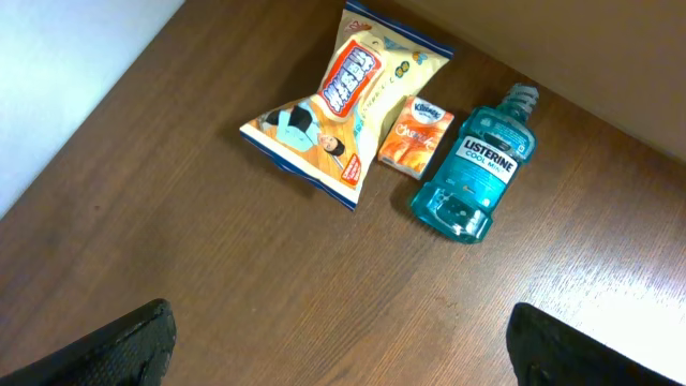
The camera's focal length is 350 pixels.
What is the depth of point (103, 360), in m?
0.068
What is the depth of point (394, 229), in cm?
37.5
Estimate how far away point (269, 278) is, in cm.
37.4
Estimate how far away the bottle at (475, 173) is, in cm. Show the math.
Physical size ≈ 17.6 cm
Edge pixels: (441, 230), (530, 87)
Size in pixels = √((530 - 441)² + (230 - 87)²) = 168 px
Depth = focal length · physical size / size in pixels = 350 · 17.6 / 168 = 36.7 cm
